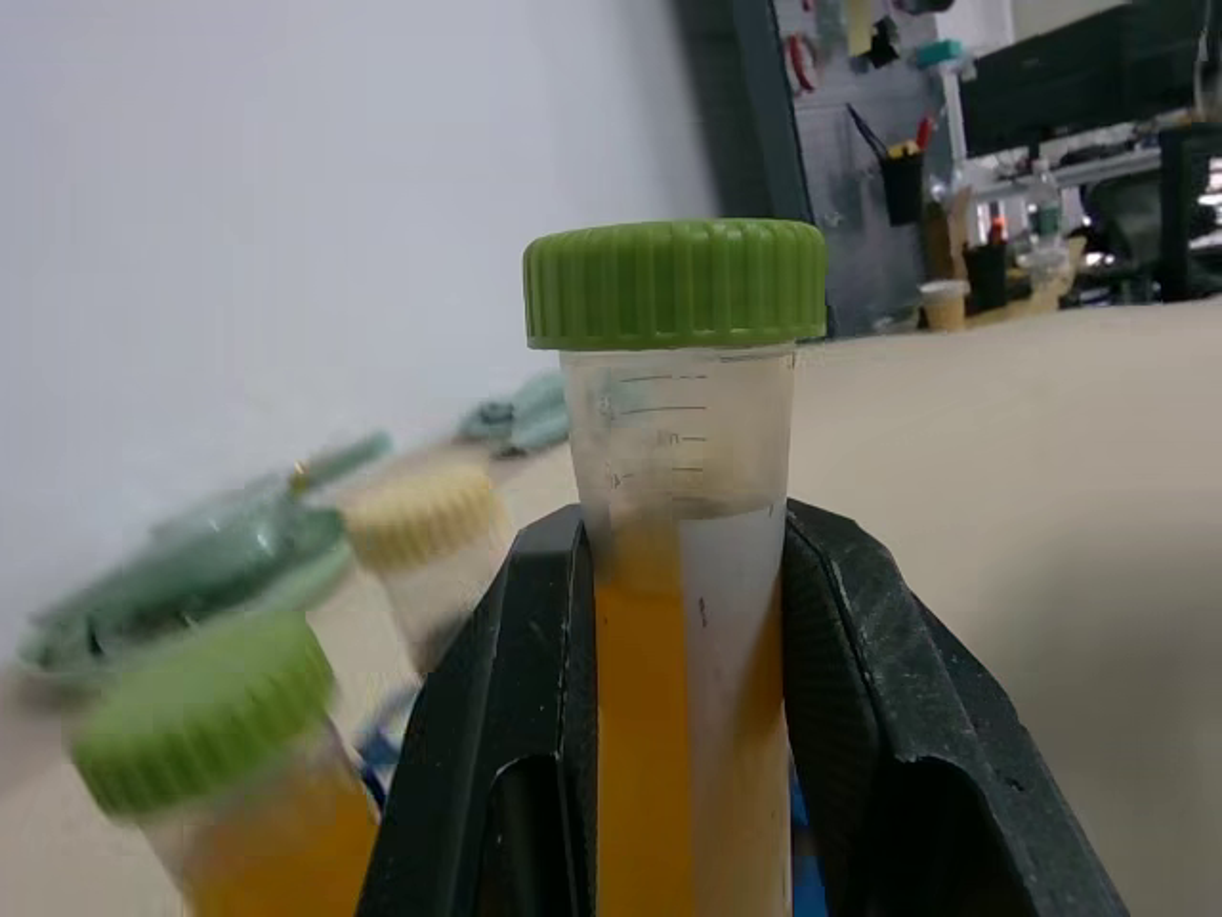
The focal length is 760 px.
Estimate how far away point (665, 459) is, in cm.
7.8
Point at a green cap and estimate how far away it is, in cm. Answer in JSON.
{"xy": [674, 283], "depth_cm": 6.9}
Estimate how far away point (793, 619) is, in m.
0.082
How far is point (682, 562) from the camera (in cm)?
7.9
